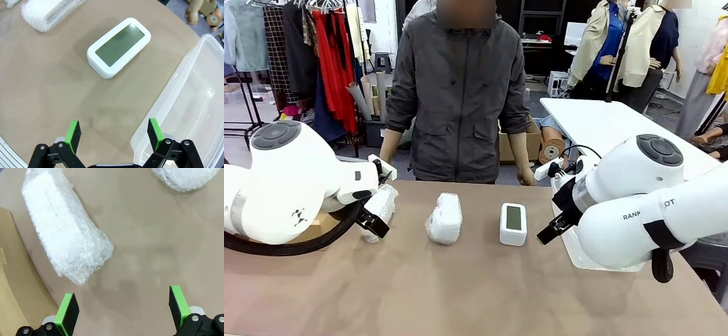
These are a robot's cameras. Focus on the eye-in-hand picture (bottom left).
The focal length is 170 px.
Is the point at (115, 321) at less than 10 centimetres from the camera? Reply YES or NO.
NO
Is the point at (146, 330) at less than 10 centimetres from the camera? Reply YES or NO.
NO
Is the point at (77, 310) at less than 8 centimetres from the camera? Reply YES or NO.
NO
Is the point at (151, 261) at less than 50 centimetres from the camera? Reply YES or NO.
YES
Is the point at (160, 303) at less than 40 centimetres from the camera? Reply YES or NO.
YES
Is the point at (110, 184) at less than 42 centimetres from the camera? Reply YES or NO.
YES
